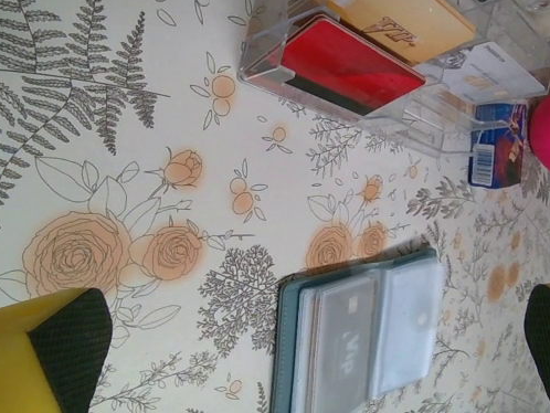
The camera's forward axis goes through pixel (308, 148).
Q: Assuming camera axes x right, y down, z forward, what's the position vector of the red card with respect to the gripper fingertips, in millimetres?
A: [19, -74, 125]
